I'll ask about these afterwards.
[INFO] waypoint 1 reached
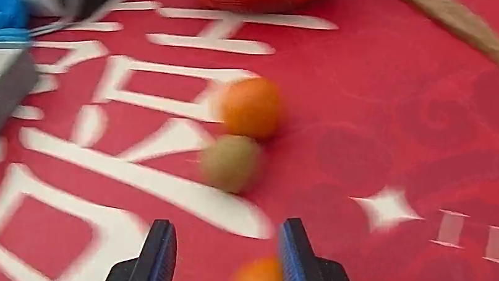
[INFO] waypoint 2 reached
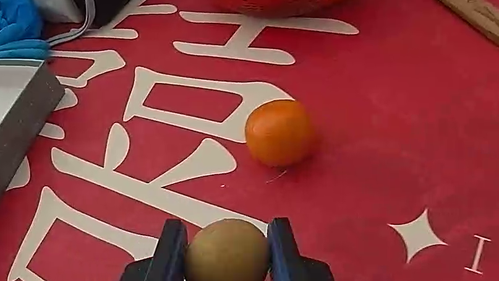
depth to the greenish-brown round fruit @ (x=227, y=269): 10.2 cm
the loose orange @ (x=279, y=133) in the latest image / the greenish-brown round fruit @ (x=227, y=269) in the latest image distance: 8.8 cm
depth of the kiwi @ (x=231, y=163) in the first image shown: 17.1 cm
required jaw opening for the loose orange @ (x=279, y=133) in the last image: 3.4 cm
